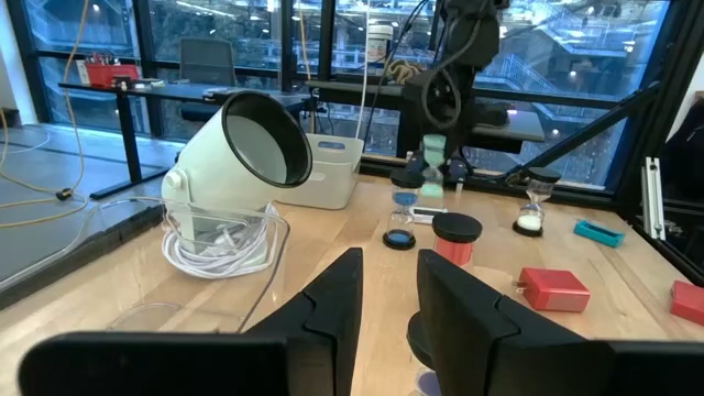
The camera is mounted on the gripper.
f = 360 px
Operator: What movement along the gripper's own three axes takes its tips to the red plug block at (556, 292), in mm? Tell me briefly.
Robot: The move is 200 millimetres to the right, 161 millimetres down and 222 millimetres forward.
